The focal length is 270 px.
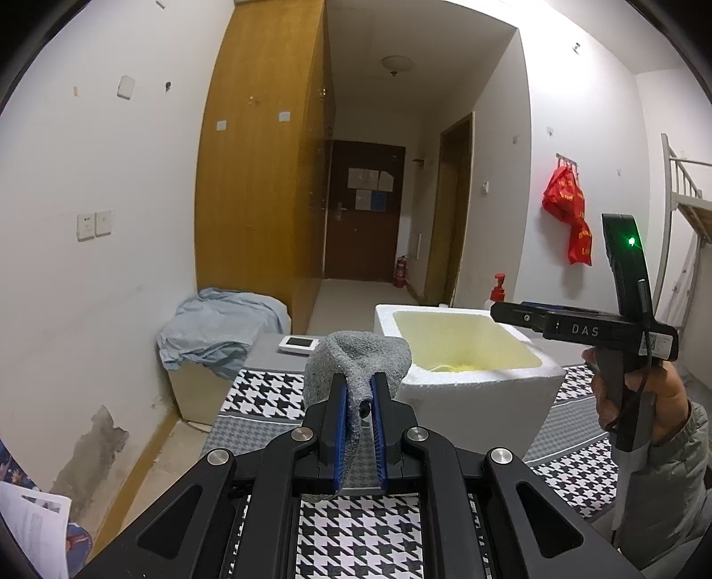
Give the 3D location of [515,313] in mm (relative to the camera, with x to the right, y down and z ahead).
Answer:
(131, 3, 201)

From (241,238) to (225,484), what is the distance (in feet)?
4.866

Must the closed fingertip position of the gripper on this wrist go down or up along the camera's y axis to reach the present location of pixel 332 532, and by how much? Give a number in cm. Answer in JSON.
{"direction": "down", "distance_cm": 18.4}

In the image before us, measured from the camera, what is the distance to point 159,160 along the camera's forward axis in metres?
0.836

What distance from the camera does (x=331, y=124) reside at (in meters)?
2.851

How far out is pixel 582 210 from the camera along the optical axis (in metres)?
1.139

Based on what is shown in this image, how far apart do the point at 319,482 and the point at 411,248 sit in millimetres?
3808

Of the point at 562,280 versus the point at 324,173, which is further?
the point at 324,173

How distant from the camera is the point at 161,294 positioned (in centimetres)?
104.5

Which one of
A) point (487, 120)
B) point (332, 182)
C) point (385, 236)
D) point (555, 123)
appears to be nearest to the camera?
point (555, 123)

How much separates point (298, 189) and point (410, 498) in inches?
57.69

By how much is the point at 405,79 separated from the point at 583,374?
10.128 ft

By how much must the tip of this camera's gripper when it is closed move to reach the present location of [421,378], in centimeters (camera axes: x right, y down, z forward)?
(4.7, 1.7, 6.7)

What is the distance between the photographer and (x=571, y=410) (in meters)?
0.373

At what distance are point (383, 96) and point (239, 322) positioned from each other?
3.279 metres

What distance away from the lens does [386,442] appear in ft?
0.253

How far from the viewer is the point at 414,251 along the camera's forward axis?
11.707ft

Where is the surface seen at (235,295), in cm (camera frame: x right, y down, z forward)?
(-67.2, -8.1, 139.1)

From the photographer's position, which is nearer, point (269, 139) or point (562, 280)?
point (269, 139)

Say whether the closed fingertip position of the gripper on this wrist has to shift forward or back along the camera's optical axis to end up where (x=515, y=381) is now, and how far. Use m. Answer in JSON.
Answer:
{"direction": "forward", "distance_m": 0.067}

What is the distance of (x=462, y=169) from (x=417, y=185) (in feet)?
4.358

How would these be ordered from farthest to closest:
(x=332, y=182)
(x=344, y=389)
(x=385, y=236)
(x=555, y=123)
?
(x=385, y=236) > (x=332, y=182) > (x=555, y=123) > (x=344, y=389)

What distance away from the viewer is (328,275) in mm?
4058

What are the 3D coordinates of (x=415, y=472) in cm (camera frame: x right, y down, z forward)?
(1.7, 4.7, 6.8)

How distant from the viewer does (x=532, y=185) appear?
1.204m

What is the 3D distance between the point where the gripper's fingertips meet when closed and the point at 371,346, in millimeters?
19

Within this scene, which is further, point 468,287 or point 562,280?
point 468,287
